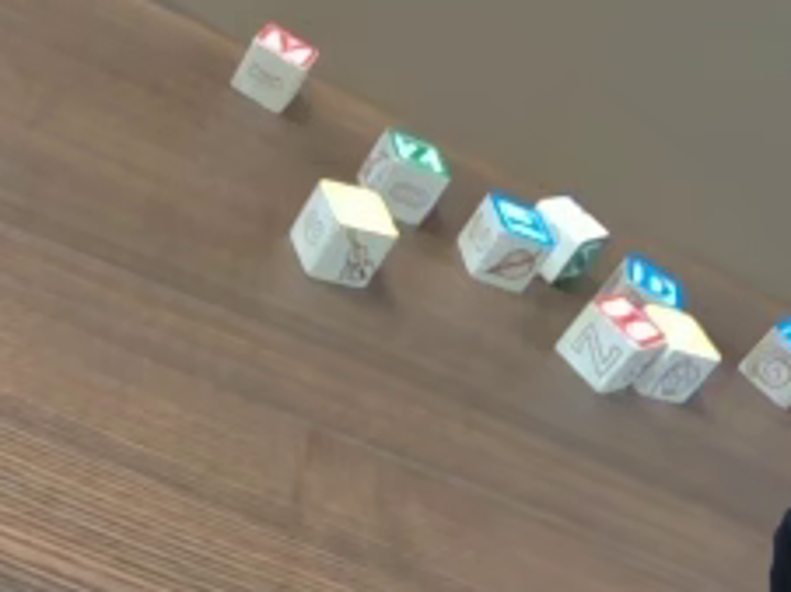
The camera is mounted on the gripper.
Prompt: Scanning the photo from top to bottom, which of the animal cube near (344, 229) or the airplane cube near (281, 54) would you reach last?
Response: the animal cube

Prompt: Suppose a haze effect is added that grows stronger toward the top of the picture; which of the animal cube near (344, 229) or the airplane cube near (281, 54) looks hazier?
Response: the airplane cube

